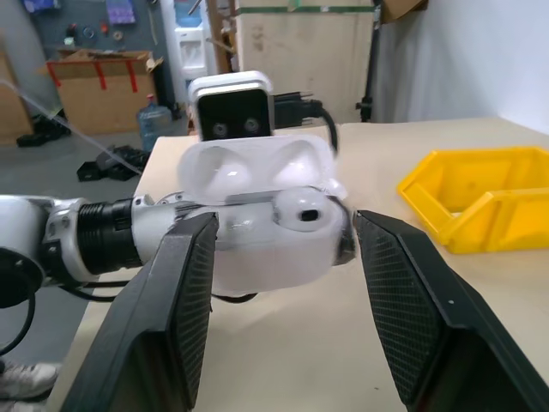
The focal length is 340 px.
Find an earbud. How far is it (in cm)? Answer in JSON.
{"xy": [302, 208], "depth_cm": 13.6}
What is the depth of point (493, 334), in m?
0.058
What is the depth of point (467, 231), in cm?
31.8
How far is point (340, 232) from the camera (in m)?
0.138
